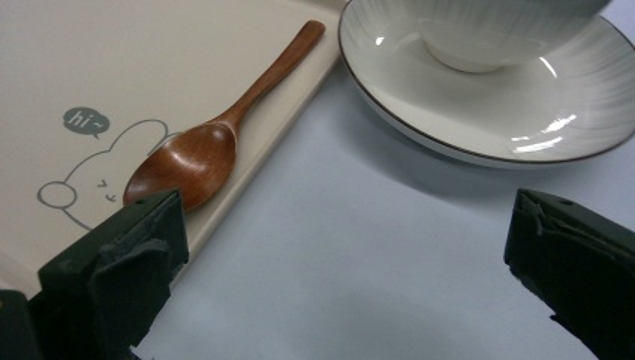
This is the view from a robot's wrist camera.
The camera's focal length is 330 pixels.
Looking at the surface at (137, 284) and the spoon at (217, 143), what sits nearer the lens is the surface at (137, 284).
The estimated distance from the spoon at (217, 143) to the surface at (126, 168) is 2 inches.
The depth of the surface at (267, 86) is 8 inches.
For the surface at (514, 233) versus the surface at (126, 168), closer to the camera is the surface at (514, 233).
